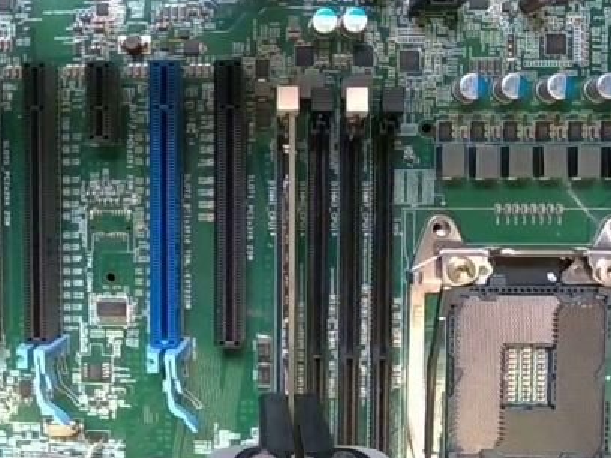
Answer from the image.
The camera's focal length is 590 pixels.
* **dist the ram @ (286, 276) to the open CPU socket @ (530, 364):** 8 centimeters.
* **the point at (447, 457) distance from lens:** 20 centimeters.
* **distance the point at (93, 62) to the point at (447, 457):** 17 centimeters.
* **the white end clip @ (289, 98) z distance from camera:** 17 centimeters.
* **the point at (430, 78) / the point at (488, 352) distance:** 9 centimeters.
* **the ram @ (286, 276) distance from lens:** 19 centimeters.
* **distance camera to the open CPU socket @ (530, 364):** 20 centimeters.
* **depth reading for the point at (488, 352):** 20 centimeters.
